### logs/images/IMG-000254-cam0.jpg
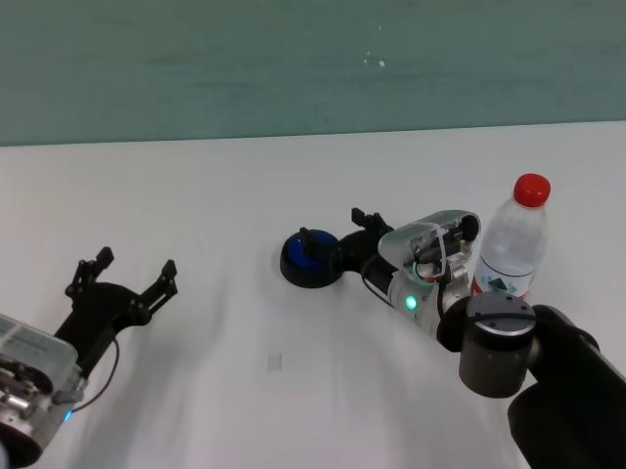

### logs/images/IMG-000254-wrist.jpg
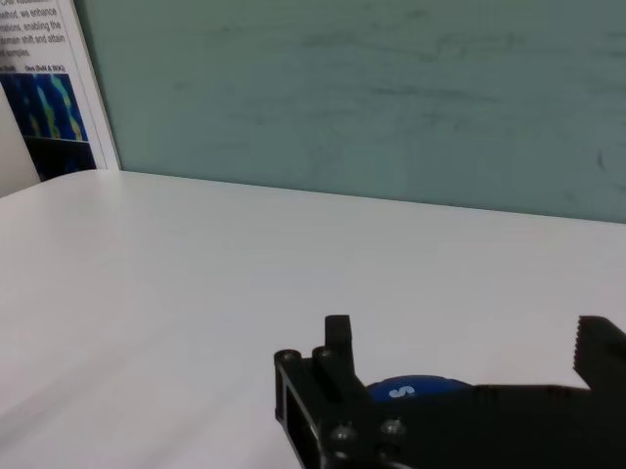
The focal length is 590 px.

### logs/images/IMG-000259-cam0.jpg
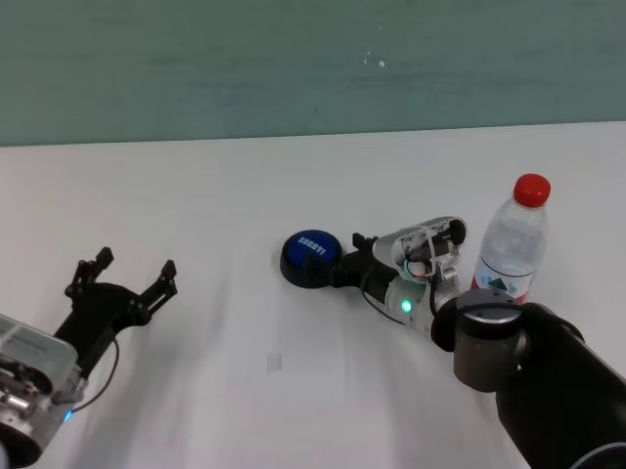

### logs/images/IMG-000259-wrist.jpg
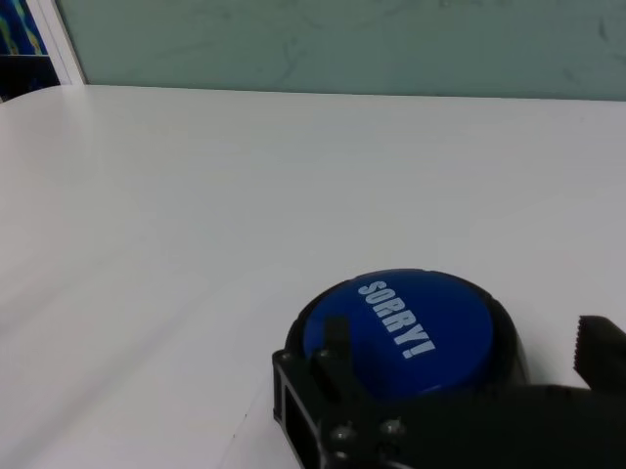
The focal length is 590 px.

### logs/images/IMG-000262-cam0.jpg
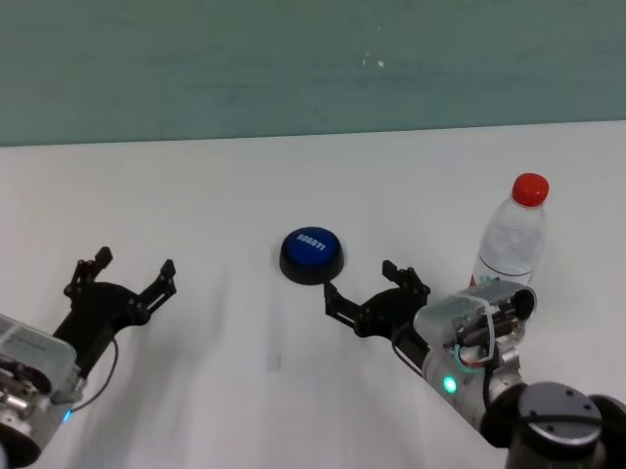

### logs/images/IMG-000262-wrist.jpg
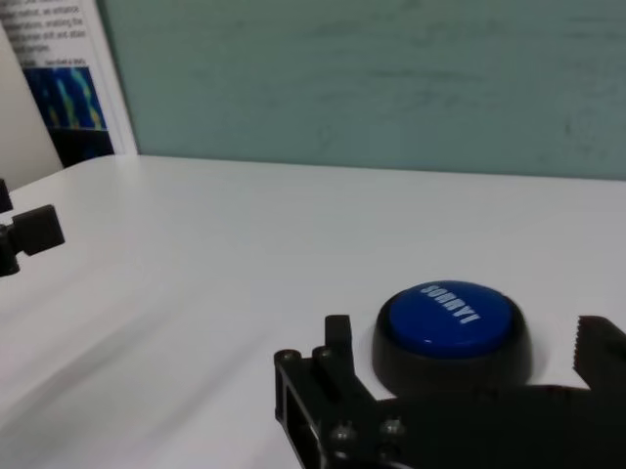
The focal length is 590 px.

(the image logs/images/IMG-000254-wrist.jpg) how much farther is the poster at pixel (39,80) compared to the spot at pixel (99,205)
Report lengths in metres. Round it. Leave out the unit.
0.11
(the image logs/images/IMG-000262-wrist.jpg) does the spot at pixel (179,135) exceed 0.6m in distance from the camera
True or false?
True
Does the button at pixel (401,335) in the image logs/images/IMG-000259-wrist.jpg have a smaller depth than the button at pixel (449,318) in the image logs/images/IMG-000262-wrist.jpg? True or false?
True
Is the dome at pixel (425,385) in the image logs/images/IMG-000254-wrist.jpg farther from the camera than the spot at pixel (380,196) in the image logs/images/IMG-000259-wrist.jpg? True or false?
False
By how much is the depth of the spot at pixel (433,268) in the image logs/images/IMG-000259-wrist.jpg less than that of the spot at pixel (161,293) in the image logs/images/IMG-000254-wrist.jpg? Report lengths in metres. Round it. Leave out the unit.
0.16
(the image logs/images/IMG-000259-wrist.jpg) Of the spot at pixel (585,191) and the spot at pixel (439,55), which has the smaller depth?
spot at pixel (585,191)
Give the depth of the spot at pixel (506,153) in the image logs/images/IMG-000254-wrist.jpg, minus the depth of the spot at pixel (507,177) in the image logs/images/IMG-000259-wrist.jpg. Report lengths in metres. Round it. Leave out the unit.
0.14
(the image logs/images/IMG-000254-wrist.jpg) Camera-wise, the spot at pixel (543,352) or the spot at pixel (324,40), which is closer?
spot at pixel (543,352)
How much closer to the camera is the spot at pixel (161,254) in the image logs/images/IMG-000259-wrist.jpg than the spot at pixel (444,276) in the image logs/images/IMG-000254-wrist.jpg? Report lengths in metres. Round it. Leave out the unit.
0.10
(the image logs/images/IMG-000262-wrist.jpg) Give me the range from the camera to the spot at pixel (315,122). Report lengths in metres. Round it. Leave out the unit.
0.67
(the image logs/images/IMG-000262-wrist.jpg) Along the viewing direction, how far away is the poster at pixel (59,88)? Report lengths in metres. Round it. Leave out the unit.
0.83
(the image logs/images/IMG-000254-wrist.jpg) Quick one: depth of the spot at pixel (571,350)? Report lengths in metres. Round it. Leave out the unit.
0.33
